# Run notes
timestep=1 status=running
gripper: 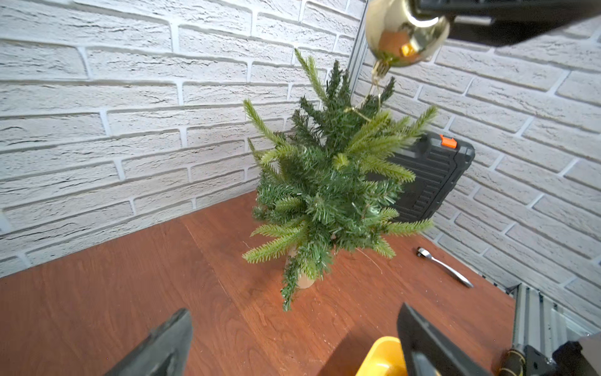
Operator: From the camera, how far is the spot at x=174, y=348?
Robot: 7.4cm
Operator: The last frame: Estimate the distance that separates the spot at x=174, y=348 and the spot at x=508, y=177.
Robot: 82.9cm
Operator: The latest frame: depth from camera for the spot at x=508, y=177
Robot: 59.1cm
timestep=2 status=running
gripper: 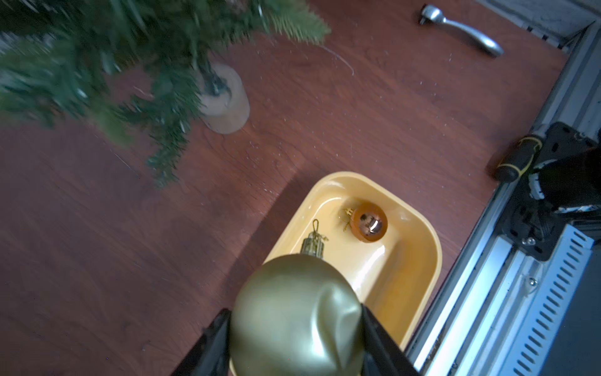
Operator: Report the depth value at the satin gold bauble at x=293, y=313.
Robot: 7.2cm
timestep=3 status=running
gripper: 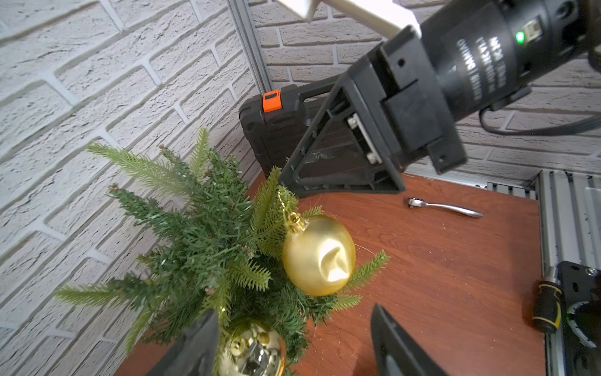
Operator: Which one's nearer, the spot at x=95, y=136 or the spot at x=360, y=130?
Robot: The spot at x=360, y=130
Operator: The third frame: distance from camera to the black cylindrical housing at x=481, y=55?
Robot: 10.2cm
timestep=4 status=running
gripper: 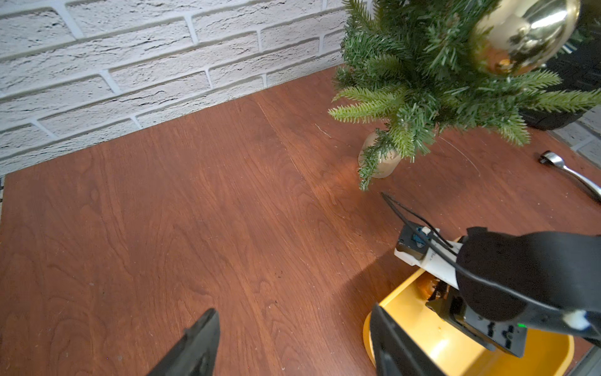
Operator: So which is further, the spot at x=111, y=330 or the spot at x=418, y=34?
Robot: The spot at x=111, y=330
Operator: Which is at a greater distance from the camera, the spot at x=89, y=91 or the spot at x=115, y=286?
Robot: The spot at x=89, y=91
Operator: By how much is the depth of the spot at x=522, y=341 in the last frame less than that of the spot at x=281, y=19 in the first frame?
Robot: 29.6cm
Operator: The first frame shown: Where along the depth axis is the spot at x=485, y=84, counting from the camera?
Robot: 56.6cm
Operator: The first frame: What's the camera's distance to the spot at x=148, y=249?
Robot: 46.1cm
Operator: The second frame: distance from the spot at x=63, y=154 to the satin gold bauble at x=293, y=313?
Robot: 45.4cm
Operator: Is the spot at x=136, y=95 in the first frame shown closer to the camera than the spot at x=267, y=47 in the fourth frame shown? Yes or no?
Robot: Yes
